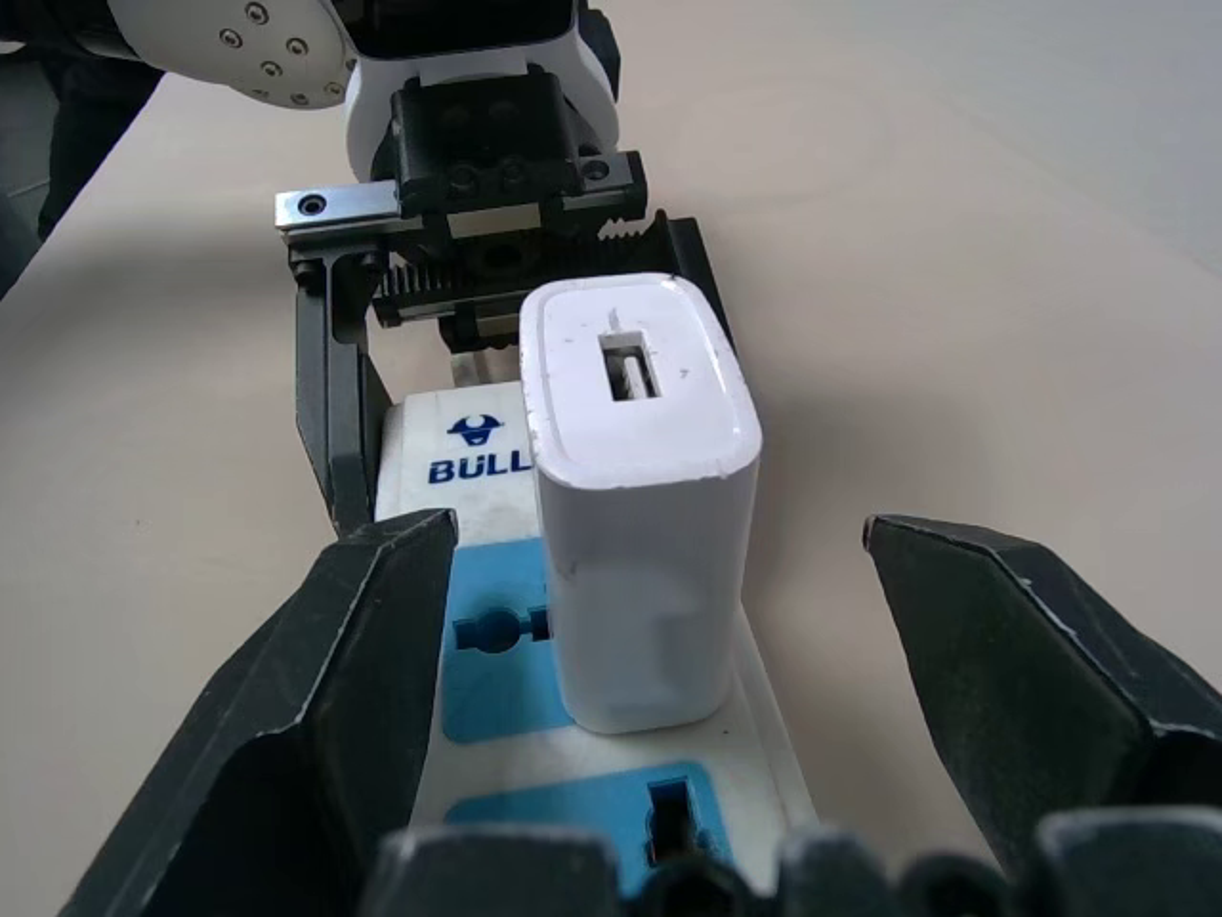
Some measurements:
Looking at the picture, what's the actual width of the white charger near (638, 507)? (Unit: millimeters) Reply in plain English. The white charger near (638, 507) measures 24 millimeters across.
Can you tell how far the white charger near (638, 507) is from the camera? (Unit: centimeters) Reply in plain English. The camera sees the white charger near (638, 507) at a depth of 8.3 centimeters.
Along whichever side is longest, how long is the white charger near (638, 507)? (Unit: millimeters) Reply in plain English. Physically, the white charger near (638, 507) is about 64 millimeters in length.
